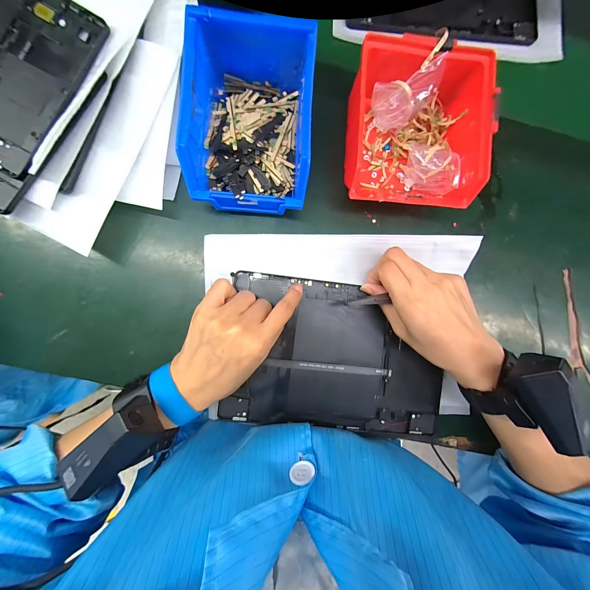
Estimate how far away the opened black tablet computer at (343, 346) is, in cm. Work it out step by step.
Edges: (219, 402), (435, 425)
Real size ~ 23.5 cm
Apparent size = sqrt((435 - 219)**2 + (425 - 402)**2) = 217 px
Focal length ~ 250 px
Depth = focal length * real size / apparent size = 250 * 23.5 / 217 = 27.1 cm
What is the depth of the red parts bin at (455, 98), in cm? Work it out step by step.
Edges: (418, 34), (418, 204)
Real size ~ 17.0 cm
Apparent size = 204 - 34 = 170 px
Depth = focal length * real size / apparent size = 250 * 17.0 / 170 = 25.0 cm
